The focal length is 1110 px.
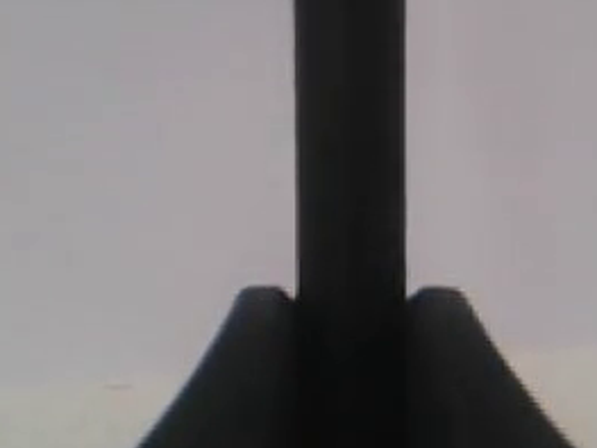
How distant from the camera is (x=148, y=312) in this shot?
0.678 ft

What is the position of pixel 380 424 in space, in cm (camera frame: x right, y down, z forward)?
(0.8, 1.9, 10.9)

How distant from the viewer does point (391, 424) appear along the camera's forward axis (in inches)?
4.31

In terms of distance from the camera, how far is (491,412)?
92 millimetres

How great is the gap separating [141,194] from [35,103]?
2.4cm

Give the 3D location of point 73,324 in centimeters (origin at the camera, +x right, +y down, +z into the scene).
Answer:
(-4.0, 1.7, 20.6)

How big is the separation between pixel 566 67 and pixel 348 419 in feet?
0.352

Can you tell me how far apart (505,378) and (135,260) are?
11.5 centimetres

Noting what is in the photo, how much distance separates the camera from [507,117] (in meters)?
0.198

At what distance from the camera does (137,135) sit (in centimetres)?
19.5

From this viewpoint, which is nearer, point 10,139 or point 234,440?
point 234,440

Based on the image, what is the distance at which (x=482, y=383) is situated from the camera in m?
0.096

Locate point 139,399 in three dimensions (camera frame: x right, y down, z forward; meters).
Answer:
(-0.029, 0.031, 0.213)

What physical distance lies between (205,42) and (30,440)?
0.081 m

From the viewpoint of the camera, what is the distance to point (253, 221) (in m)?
0.202

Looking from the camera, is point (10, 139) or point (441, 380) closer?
point (441, 380)

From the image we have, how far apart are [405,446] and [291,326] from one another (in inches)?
0.68

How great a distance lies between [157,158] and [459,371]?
0.354 feet

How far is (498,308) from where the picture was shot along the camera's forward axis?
21.2cm

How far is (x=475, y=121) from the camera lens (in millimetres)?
198

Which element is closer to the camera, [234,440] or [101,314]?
[234,440]
